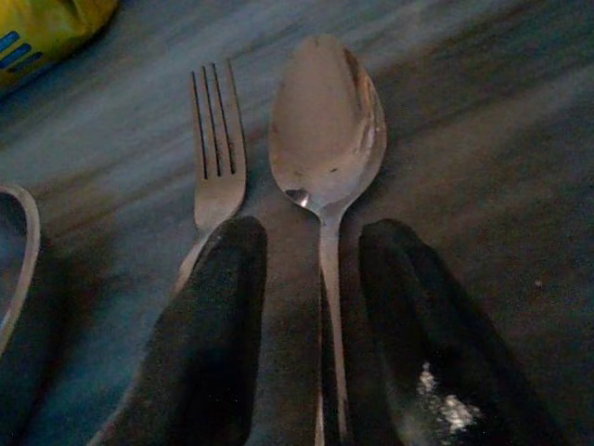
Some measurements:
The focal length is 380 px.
Operator: Guess how far the spoon at (326,138) is from the lens. Answer in millimeters. Leave out the unit.
Robot: 128
Operator: Which one is more distant from the lens: the surface at (423,242) or the surface at (369,147)?
Robot: surface at (369,147)
Operator: Compute the norm of the vector from the surface at (423,242) to the spoon at (326,138). Answer in millimeters. Leave out the unit.
Robot: 53
